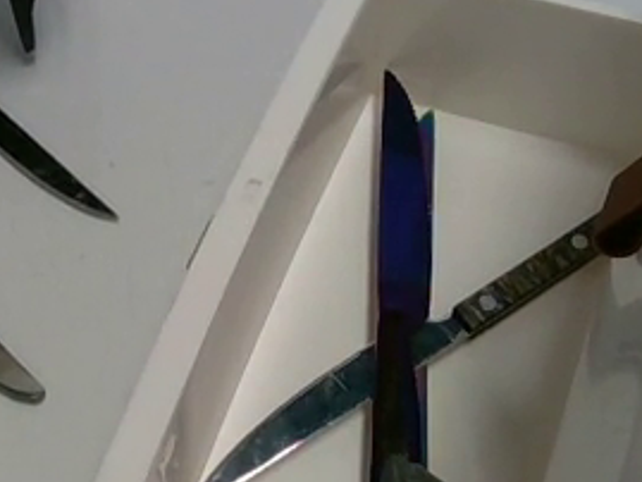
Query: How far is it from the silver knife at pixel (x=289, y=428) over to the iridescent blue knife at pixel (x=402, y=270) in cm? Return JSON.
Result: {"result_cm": 8}
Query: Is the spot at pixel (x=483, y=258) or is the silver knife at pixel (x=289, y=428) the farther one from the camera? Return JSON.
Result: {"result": "spot at pixel (x=483, y=258)"}
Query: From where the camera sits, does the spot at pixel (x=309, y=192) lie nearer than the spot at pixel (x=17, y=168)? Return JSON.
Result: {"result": true}
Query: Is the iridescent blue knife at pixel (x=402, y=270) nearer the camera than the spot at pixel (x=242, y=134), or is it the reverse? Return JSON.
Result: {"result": "iridescent blue knife at pixel (x=402, y=270)"}
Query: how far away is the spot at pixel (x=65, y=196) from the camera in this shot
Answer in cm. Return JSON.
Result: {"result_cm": 48}
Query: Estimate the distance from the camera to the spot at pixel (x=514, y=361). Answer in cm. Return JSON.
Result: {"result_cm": 34}
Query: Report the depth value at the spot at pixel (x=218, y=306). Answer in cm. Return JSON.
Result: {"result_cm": 28}
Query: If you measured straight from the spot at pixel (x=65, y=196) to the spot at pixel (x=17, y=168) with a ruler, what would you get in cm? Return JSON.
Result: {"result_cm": 3}
